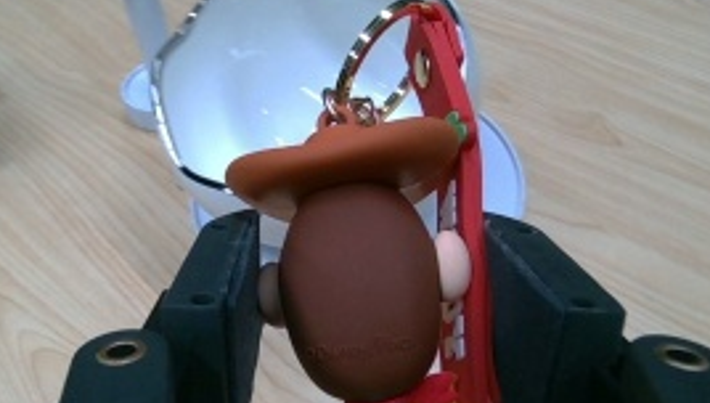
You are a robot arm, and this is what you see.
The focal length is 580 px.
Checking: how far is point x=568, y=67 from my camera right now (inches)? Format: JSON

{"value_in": 14.7}

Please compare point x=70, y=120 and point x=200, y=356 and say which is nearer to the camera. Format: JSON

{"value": "point x=200, y=356"}

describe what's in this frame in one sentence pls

A dark gripper holds a figure keychain with a brown head, an orange-brown hat and a red strap, in front of a shiny white bowl-like object.

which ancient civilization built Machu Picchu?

The Inca

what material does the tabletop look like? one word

Wood

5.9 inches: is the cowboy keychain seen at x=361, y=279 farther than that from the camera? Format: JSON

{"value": false}

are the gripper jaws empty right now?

No, they're holding a keychain.

